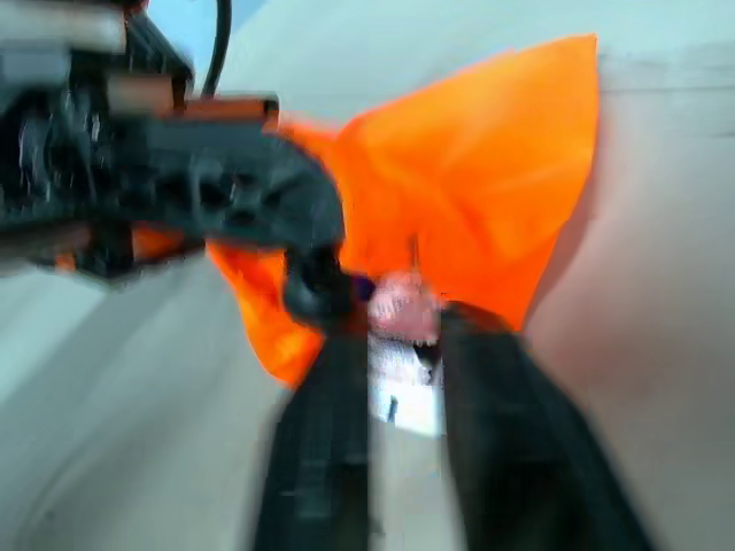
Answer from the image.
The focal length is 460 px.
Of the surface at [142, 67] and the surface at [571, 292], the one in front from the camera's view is the surface at [142, 67].
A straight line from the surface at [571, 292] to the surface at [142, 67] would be 5 in long.
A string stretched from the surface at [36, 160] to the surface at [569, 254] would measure 6 in.
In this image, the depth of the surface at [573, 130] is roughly 7 in.
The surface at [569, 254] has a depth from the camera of 6 in.
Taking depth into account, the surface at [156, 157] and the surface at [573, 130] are 6 in apart.
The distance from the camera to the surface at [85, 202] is 4 in.
